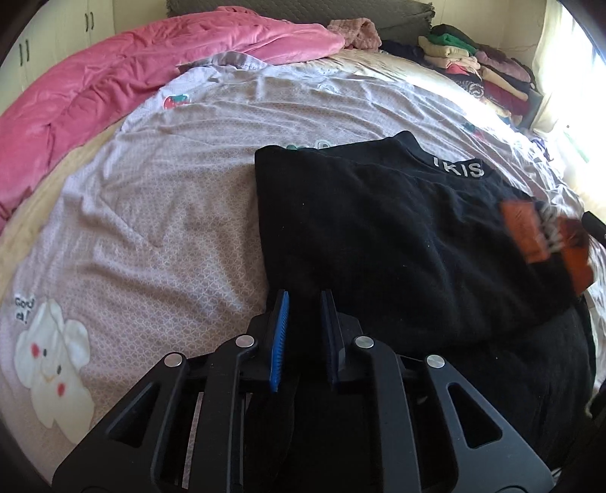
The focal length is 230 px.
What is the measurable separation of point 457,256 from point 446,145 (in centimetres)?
23.1

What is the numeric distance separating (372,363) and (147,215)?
18.5 cm

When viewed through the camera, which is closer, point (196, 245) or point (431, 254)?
point (431, 254)

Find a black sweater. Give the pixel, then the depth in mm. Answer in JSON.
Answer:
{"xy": [398, 228], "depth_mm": 130}

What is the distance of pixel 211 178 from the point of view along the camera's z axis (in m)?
0.18

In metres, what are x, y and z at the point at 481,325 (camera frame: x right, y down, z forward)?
(0.107, 0.050, 0.103)

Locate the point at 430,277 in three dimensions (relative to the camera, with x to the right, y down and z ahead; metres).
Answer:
(0.069, 0.019, 0.112)

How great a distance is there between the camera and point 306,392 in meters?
0.09

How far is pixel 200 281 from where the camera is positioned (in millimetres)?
129

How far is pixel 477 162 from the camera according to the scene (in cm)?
21.7

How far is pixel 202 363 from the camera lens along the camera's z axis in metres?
0.07

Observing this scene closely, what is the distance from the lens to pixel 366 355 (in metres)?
0.07

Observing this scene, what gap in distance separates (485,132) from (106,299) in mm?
631

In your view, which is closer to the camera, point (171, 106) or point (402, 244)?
point (402, 244)

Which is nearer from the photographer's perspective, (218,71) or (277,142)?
(277,142)

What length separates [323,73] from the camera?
0.42 metres

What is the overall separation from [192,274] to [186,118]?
0.25 metres

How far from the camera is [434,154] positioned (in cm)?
24.8

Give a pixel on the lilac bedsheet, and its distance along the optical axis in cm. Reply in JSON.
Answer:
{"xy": [171, 228], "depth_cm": 15.2}
